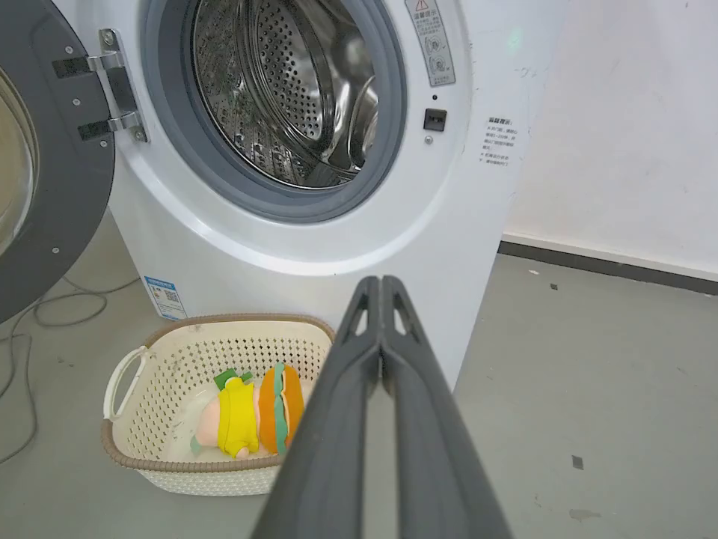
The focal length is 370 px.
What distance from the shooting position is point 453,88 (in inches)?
14.27

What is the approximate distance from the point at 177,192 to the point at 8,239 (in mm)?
210

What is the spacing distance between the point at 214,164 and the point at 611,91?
30.02 inches

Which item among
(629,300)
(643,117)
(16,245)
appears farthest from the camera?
(629,300)

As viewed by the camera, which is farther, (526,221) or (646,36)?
(526,221)

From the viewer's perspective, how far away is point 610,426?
24.22 inches

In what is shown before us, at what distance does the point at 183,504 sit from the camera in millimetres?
526

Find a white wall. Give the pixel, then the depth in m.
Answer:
(683, 135), 0.702 m

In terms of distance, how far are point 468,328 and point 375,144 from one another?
284 millimetres

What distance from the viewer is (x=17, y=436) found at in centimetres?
60.5

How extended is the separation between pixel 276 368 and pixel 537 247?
0.73m

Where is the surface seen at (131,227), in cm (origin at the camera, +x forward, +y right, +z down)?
(62.6, -38.2, -7.1)

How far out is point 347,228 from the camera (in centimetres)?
50.8

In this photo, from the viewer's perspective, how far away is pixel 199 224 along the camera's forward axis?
1.925 feet

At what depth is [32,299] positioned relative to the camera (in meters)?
0.48

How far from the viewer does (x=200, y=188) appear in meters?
0.55

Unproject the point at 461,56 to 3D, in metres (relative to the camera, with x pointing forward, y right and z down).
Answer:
(0.341, 0.096, -0.202)

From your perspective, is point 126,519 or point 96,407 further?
point 96,407
